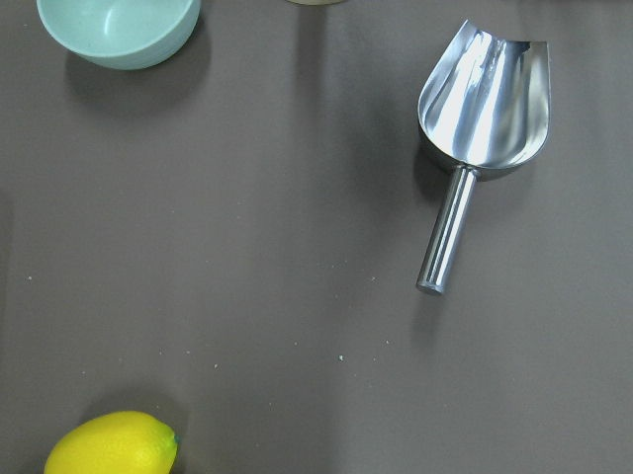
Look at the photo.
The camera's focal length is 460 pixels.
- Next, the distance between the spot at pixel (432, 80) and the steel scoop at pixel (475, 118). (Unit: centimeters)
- About 4.5 cm apart.
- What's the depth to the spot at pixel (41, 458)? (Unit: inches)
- Somewhere near 13.8 in.
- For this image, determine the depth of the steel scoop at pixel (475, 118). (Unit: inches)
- 14.1 in or so.
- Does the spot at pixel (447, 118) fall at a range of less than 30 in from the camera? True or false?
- True.
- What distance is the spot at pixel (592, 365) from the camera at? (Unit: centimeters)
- It's 33.6 cm away.
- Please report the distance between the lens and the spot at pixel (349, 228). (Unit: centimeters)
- Close to 37.0 cm.
